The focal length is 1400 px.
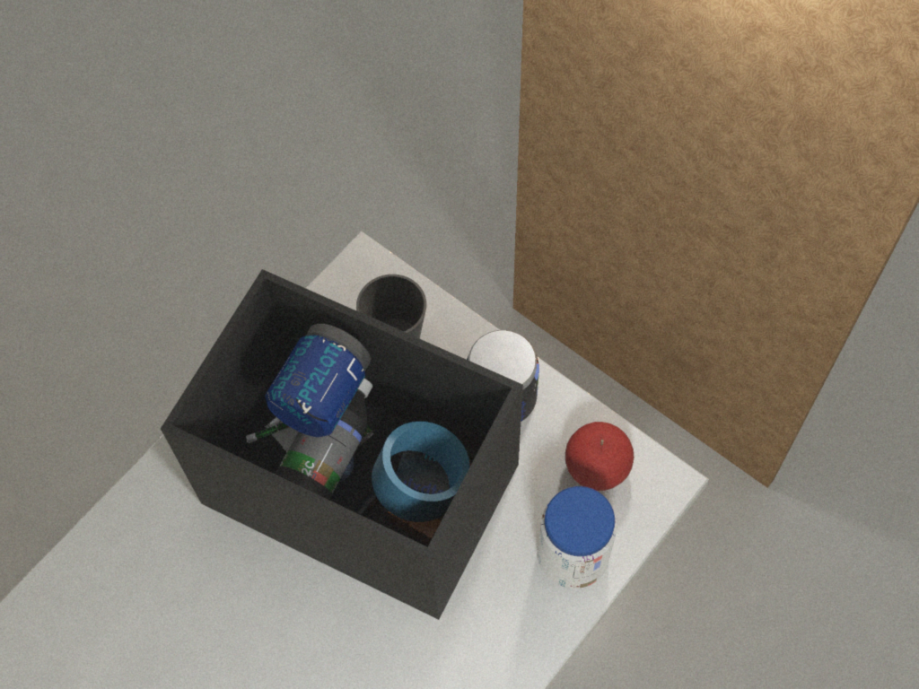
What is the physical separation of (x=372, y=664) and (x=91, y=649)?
30.4 cm

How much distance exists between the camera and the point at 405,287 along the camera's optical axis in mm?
1609

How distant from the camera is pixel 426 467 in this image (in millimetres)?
1478

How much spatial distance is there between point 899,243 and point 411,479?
1.393 metres

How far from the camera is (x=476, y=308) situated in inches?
97.79

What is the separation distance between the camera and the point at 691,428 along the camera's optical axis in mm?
2351

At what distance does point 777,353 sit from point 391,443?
2.494 ft

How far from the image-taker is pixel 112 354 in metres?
2.456

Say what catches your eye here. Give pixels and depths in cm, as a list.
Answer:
- jar [319, 380]: 138.9 cm
- cup [394, 302]: 163.8 cm

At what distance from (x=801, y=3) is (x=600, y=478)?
1.765 feet

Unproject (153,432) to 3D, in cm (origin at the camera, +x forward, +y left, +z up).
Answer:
(238.9, 52.3, -15.1)

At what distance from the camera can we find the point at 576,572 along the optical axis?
146.1cm

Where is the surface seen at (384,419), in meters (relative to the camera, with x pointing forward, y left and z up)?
(1.608, 0.086, -0.086)

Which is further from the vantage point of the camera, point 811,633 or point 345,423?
point 811,633

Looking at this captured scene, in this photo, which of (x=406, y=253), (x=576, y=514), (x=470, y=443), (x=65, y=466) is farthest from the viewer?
(x=406, y=253)

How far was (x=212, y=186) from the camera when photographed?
260.7 centimetres

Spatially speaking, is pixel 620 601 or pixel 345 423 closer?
pixel 345 423

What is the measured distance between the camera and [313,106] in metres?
2.683
